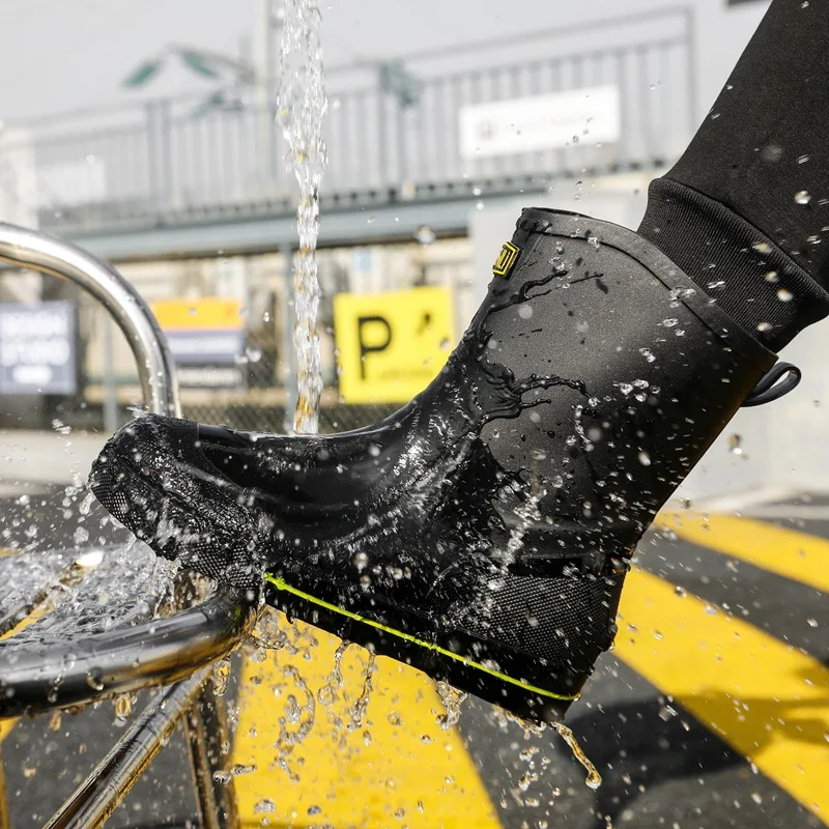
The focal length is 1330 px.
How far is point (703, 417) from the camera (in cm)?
76.0
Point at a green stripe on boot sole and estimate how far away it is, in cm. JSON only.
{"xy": [411, 638], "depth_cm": 74.8}
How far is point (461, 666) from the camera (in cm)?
75.4
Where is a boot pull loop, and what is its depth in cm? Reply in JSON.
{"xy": [773, 384], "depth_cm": 82.5}
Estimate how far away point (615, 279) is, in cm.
75.8
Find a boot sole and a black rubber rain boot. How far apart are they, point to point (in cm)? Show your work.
Boot sole: pixel (391, 629), depth ≈ 74.6 cm
Black rubber rain boot: pixel (469, 474), depth ≈ 77.5 cm
Gap in the image plane ≈ 9.7 cm
Depth gap = 77.5 - 74.6 = 2.9 cm
Total distance = √(gap in the image plane² + depth gap²) = √(9.7² + 2.9²) = 10.1 cm
